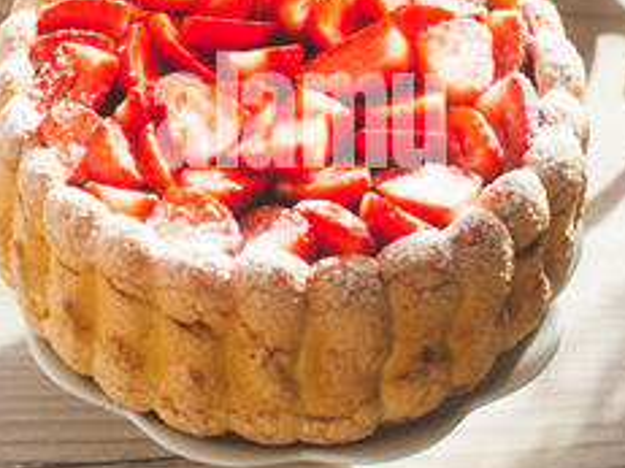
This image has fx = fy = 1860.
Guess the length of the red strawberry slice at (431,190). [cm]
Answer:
Probably 3.2 cm.
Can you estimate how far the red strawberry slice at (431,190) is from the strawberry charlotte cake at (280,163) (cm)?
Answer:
It's about 5.0 cm.
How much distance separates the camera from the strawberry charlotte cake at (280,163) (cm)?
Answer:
Close to 60.5 cm.
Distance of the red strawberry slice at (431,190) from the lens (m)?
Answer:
0.594 m or so.
